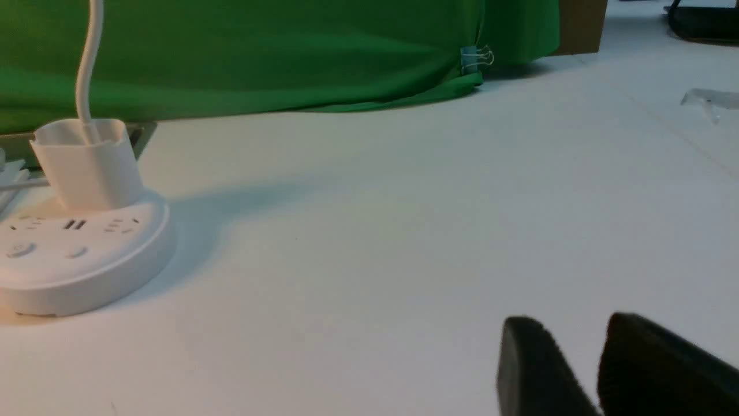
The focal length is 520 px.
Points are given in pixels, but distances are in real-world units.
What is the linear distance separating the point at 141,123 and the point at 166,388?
1.326 ft

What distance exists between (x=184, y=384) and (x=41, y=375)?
8.8 cm

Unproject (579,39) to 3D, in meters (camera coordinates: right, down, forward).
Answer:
(0.279, -0.249, 0.737)

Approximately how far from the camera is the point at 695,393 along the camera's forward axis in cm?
8.3

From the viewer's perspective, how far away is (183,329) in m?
0.336

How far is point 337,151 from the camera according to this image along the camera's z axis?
535 mm

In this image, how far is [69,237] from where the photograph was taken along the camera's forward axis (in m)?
0.373

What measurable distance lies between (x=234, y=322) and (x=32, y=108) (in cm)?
44.2

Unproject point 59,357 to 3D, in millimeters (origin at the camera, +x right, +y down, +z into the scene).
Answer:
(-195, 85, 320)

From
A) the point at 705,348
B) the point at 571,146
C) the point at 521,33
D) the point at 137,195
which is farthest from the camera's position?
the point at 521,33

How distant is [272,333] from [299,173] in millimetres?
206

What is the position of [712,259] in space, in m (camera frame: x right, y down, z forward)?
(0.235, 0.030, 0.374)

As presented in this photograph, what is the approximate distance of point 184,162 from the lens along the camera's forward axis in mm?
527

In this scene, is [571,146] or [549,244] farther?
[571,146]

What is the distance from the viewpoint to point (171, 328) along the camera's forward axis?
336 mm

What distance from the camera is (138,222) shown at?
0.384 metres

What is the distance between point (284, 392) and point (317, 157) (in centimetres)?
28.3

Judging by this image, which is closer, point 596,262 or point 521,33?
point 596,262

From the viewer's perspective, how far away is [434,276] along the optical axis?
1.209 feet

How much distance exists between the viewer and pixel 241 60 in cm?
61.0

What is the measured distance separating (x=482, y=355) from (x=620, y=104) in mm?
424

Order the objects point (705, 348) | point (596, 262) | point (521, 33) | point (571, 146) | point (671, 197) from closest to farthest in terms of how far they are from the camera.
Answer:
point (705, 348)
point (596, 262)
point (671, 197)
point (571, 146)
point (521, 33)

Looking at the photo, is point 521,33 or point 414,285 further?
point 521,33
